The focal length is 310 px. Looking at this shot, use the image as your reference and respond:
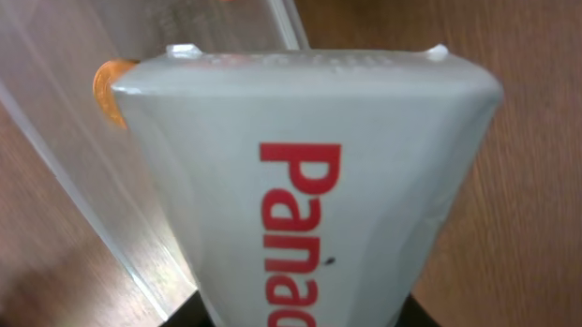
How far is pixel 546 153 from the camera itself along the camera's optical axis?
260 mm

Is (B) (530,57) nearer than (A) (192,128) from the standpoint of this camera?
No

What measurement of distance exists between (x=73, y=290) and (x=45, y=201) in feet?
0.314

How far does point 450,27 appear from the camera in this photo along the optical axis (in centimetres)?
22.4

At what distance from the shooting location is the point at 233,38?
0.713ft

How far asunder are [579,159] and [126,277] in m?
0.421

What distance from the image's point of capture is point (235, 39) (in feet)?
0.714

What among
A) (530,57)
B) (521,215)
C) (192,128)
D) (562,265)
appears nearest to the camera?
(192,128)

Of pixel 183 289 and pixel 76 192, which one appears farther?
pixel 183 289

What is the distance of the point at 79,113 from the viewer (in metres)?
0.231

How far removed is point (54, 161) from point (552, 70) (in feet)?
1.321

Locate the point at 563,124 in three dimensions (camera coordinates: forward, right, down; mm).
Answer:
(252, 226, -33)

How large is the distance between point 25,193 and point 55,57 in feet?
0.397

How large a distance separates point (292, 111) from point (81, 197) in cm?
27.7

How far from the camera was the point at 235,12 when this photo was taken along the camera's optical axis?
0.212 metres

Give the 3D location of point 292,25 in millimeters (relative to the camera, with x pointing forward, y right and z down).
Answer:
(218, 1, -99)

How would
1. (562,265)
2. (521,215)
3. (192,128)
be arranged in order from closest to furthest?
1. (192,128)
2. (521,215)
3. (562,265)

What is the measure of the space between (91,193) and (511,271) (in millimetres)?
398

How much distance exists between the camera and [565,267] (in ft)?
0.986

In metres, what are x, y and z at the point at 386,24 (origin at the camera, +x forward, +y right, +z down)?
(0.221, 0.070, -0.101)

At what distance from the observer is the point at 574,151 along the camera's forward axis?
10.23 inches

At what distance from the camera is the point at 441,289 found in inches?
12.00
